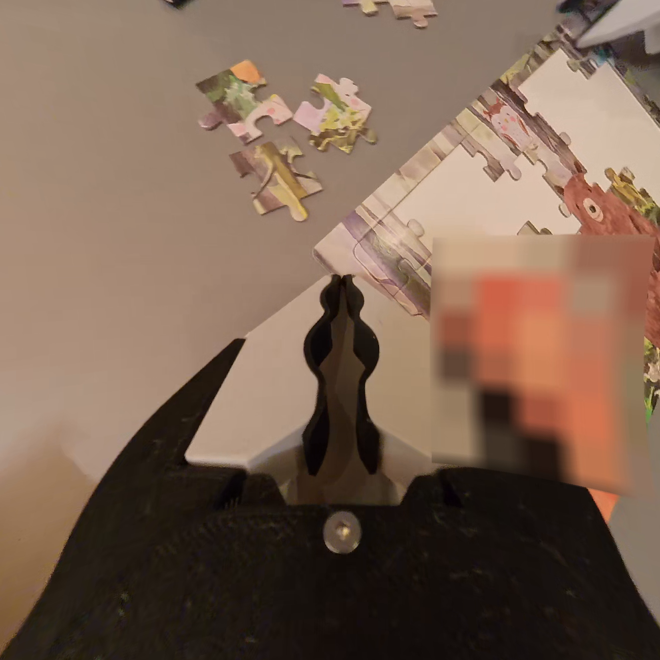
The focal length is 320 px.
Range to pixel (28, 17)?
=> Pixel (28, 17) sits about 13.3cm away.
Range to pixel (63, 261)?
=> Pixel (63, 261) sits about 12.7cm away.
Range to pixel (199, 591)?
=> Pixel (199, 591) sits about 4.7cm away.
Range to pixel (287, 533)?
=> Pixel (287, 533) sits about 5.2cm away.
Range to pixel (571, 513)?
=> Pixel (571, 513) sits about 5.6cm away.
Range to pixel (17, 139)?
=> Pixel (17, 139) sits about 12.7cm away.
